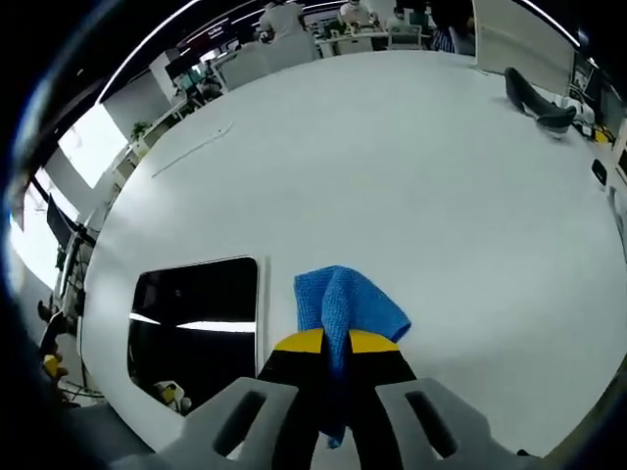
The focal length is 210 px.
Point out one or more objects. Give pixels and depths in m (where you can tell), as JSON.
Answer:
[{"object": "blue cleaning cloth", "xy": [342, 305], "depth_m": 0.111}, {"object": "mirror", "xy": [193, 325]}]

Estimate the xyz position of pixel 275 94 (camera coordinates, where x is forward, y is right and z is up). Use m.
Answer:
(0.406, -0.119, 0.355)

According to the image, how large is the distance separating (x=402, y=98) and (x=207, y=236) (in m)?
0.359

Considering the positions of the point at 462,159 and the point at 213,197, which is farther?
the point at 213,197

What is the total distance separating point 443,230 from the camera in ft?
0.478

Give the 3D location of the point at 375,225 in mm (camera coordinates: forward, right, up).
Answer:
(161, 41, 11)

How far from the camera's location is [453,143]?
0.194m

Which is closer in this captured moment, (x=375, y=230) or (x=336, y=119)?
(x=375, y=230)

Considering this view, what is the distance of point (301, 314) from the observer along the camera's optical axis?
121 mm

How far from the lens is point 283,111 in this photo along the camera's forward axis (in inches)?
12.85

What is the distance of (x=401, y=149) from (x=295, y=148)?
0.426 feet

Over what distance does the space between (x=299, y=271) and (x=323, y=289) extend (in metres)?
0.037

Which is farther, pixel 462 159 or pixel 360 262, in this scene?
pixel 462 159

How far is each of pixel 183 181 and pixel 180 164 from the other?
10.1 centimetres

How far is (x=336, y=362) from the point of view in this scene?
9.1cm

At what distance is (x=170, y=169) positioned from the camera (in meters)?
0.346

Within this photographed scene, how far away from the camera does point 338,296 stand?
114mm

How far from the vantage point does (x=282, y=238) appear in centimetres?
17.5
